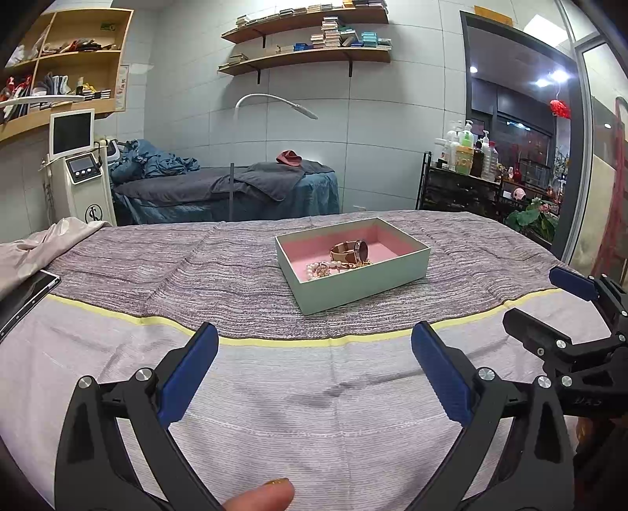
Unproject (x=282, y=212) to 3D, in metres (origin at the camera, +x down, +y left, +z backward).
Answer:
(-0.177, 0.134, -1.011)

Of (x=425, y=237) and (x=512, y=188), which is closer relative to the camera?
(x=425, y=237)

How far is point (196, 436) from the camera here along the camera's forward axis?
0.435 feet

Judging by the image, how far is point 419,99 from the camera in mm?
1136

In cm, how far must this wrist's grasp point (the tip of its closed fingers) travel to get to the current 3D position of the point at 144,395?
9.6

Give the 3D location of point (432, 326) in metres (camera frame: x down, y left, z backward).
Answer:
(0.085, -0.140, -0.251)

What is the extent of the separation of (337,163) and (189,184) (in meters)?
0.920

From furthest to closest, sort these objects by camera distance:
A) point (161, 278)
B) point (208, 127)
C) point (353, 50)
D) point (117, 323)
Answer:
1. point (208, 127)
2. point (353, 50)
3. point (161, 278)
4. point (117, 323)

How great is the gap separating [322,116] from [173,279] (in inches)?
56.75

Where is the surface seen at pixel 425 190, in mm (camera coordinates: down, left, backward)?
(-270, -474, -923)

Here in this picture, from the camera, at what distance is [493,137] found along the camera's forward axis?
320.8cm

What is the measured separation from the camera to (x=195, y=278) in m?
0.352

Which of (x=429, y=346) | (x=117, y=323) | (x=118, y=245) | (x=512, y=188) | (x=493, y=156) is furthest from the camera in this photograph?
(x=512, y=188)

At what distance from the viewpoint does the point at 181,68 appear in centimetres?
155.9

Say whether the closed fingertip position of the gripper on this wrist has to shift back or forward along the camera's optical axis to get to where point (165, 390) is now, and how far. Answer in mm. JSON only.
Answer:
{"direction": "back", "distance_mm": 74}

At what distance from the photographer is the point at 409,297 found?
1.005 ft

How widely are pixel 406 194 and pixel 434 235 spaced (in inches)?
41.69

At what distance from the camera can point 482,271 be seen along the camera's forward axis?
1.108ft

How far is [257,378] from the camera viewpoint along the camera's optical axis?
19.9 centimetres

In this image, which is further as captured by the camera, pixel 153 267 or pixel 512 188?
pixel 512 188

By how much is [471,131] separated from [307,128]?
1.031 metres

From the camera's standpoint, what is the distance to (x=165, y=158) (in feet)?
4.954

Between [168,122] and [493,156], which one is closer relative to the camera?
[493,156]

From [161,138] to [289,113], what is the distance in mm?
1531

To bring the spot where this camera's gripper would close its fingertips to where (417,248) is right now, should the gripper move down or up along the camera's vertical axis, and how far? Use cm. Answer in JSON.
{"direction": "up", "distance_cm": 4.3}

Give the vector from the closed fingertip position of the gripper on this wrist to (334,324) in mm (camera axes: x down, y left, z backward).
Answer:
(47, -25, -143)

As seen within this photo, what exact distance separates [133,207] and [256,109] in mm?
1124
